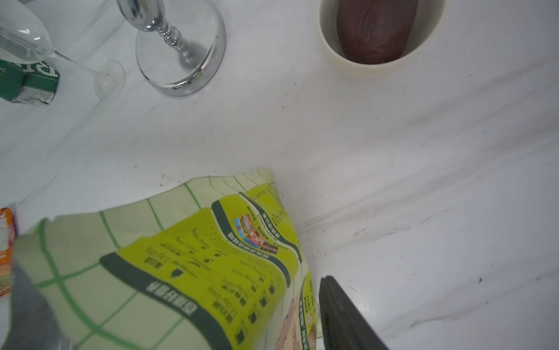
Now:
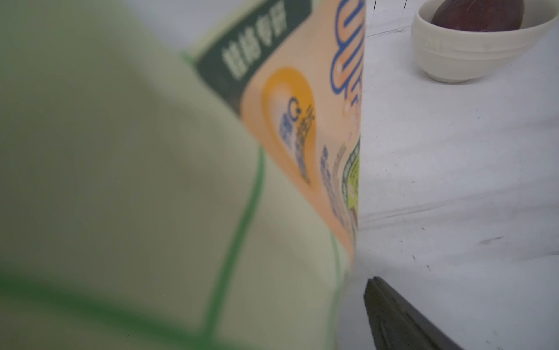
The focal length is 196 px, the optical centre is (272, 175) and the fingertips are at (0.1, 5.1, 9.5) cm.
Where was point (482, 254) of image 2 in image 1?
[353, 241]
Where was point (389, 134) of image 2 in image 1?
[307, 150]
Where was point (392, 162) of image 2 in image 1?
[308, 180]
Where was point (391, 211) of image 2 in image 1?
[307, 221]
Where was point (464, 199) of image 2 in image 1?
[351, 204]
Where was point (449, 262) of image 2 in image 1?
[335, 249]
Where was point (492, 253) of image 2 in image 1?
[358, 240]
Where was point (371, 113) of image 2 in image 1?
[293, 126]
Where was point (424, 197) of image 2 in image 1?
[327, 207]
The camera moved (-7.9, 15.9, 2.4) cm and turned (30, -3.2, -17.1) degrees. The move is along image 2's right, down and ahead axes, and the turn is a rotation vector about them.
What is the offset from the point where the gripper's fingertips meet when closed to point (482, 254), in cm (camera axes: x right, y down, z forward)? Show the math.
Match in image 1: (353, 241)
Lens distortion: small
Without the rotation = (353, 241) rotated by (-30, 3.2, 17.1) degrees = (354, 443)
Disparity in y = 443 - 254 = 189 px
Pixels from centre = 443 - 175 = 268 px
Depth = (focal length * move down - pixels from centre * move ahead) / disparity = (196 * 15.9 - 268 * 2.4) / 189 = (3116.4 - 643.2) / 189 = 2473.2 / 189 = 13.1 cm
Right of the camera ~ 14.1 cm
Down from the camera ~ 5.0 cm
Offset = (right, down, depth) - fingertips = (14.1, 5.0, 13.1) - (0.1, 5.1, 9.5) = (14.0, -0.1, 3.6) cm
Between the fingers? no
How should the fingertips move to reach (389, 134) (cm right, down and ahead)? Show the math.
Match in image 1: (307, 150)
Lens distortion: small
Without the rotation = (307, 150) rotated by (-30, 3.2, 17.1) degrees = (312, 271)
Disparity in y = 271 - 134 = 137 px
Pixels from centre = 271 - 175 = 96 px
Depth = (focal length * move down - pixels from centre * move ahead) / disparity = (196 * 15.9 - 96 * 2.4) / 137 = (3116.4 - 230.4) / 137 = 2886 / 137 = 21.1 cm
Right of the camera ~ 12.7 cm
Down from the camera ~ -4.1 cm
Offset = (right, down, depth) - fingertips = (12.7, -4.1, 21.1) - (0.1, 5.1, 9.5) = (12.6, -9.2, 11.6) cm
Between the fingers? no
